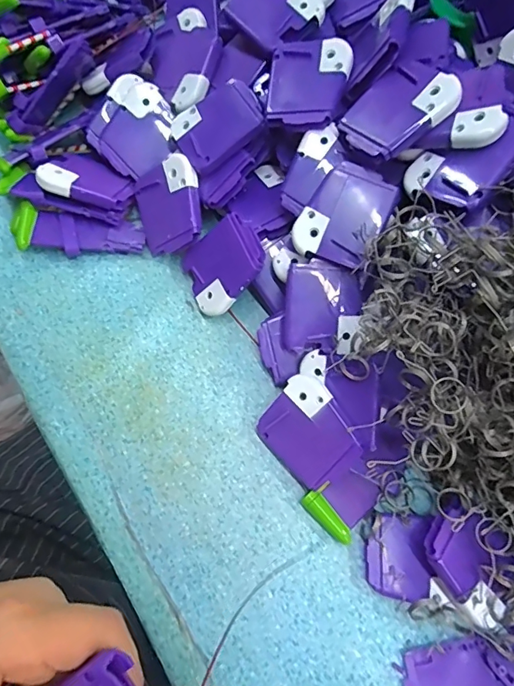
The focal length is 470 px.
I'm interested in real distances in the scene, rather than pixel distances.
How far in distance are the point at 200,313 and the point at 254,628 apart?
20.4 cm

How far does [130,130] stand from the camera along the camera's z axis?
0.345 metres

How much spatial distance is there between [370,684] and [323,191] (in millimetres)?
293

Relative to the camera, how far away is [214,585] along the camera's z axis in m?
0.283

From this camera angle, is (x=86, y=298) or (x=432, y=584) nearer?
(x=432, y=584)

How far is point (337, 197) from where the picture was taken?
291 mm

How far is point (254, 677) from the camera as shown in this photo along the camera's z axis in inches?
10.58

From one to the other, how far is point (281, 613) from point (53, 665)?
0.143 m

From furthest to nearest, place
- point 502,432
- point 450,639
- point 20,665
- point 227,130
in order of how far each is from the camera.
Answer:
point 227,130 → point 450,639 → point 502,432 → point 20,665

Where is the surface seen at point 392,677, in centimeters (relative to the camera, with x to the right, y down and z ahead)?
(7.8, 19.3, 27.0)

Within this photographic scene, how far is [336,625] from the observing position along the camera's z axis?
0.279 metres

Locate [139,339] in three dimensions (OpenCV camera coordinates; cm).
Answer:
(-8.3, -0.3, 33.1)

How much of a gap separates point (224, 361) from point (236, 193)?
0.120 m

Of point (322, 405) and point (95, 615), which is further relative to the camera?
point (322, 405)

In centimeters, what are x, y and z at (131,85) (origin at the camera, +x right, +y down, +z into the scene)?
(-9.3, -19.0, 34.6)

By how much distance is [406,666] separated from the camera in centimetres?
27.1

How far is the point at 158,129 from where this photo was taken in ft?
1.127

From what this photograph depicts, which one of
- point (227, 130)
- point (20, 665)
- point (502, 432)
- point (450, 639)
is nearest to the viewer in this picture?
point (20, 665)

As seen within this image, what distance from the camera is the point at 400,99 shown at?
279mm

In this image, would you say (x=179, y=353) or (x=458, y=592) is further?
(x=179, y=353)

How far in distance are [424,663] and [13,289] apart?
36.1 centimetres

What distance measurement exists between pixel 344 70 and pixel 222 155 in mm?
94

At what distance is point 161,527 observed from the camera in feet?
0.960
